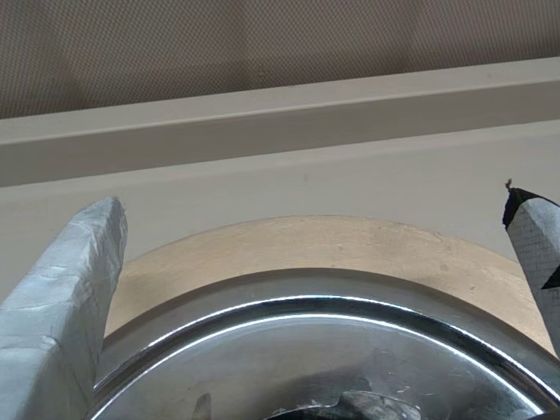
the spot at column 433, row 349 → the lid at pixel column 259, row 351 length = 6.7 centimeters
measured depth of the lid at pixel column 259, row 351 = 18.9 centimeters
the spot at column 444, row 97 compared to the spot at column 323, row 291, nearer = the spot at column 323, row 291
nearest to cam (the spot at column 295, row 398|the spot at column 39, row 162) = the spot at column 295, row 398
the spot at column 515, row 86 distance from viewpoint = 23.4 centimeters
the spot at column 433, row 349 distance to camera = 18.7 centimeters
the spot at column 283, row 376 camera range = 18.5 centimeters
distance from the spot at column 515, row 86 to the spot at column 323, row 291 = 13.6 centimeters
